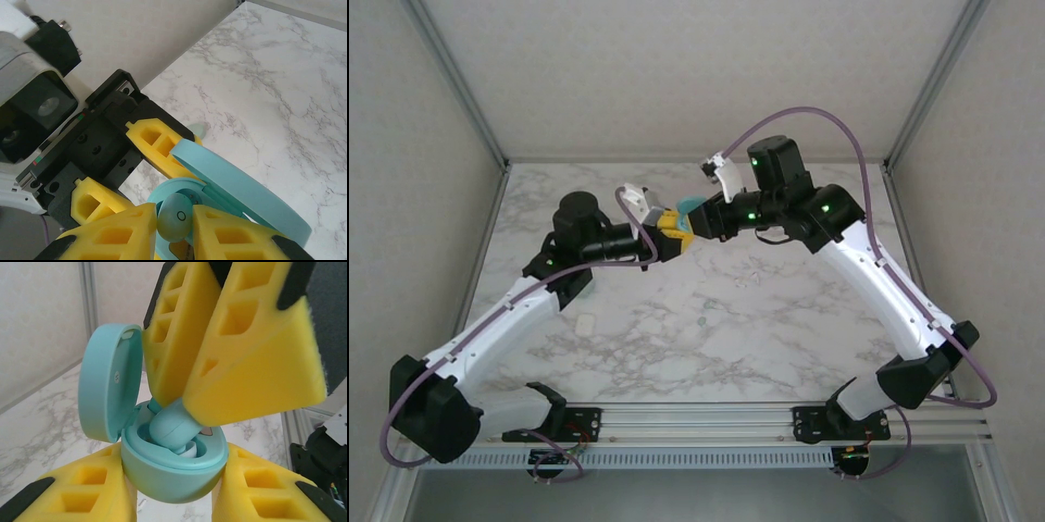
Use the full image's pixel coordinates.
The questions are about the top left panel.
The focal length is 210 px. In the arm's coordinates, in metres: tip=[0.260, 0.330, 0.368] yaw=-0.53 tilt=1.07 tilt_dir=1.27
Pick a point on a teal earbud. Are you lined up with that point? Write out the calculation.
Teal earbud: pixel (176, 216)
Where the gripper would land if lowered vertically: (174, 212)
Gap right in the image: about 0.002 m
Gap up in the image: about -0.002 m
Image right, in the arm's axes = (cos(yaw), sin(yaw)) = (cos(-0.53), sin(-0.53)) = (0.863, -0.506)
Image up, in the arm's axes = (-sin(yaw), cos(yaw)) = (0.506, 0.863)
Move = gap right * image right + gap up * image up = 0.002 * (0.863, -0.506) + (-0.002) * (0.506, 0.863) = (0.001, -0.003) m
New position = tip + move = (0.260, 0.330) + (0.001, -0.003) = (0.261, 0.327) m
Length of the move = sqrt(0.001^2 + (-0.003)^2) = 0.003 m
Lined up (within 0.02 m)? 0.003 < 0.02, so yes
